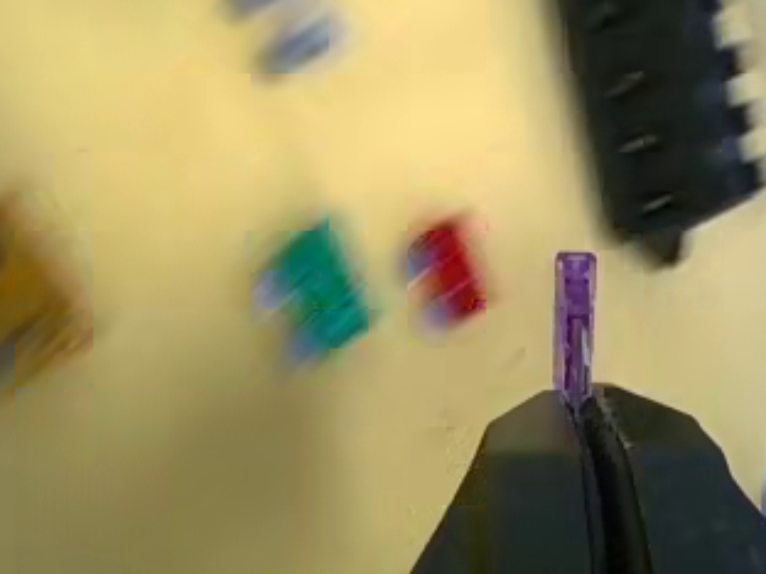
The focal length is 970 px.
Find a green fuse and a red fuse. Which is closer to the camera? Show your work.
Green fuse: pixel (308, 285), depth ≈ 14.3 cm
Red fuse: pixel (440, 256), depth ≈ 17.4 cm
Compare the depths: 14.3 < 17.4
Answer: green fuse
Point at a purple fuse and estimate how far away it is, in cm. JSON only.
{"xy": [575, 263], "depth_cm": 11.4}
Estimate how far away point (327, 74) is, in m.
0.157
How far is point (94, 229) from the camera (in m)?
0.117
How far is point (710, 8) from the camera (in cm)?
23.3
